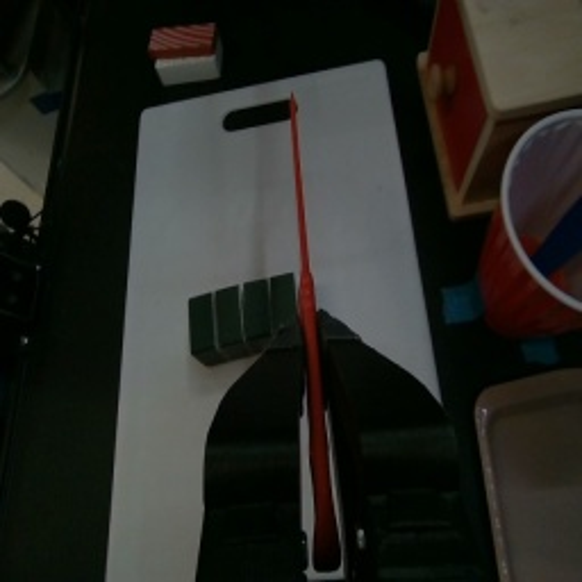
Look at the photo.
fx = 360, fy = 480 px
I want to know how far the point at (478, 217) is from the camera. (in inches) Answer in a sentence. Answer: From the lens, the point at (478, 217) is about 12.4 inches away.
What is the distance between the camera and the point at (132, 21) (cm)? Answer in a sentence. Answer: Along the camera's viewing axis, the point at (132, 21) is 47.4 centimeters out.
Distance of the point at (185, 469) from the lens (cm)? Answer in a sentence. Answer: The range from the camera to the point at (185, 469) is 29.2 centimeters.
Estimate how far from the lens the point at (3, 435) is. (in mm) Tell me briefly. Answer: The point at (3, 435) sits 323 millimeters from the camera.
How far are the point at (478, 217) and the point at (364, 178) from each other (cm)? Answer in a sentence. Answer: Measured point to point, the point at (478, 217) and the point at (364, 178) are 10.6 centimeters apart.
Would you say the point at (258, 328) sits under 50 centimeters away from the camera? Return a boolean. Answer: True
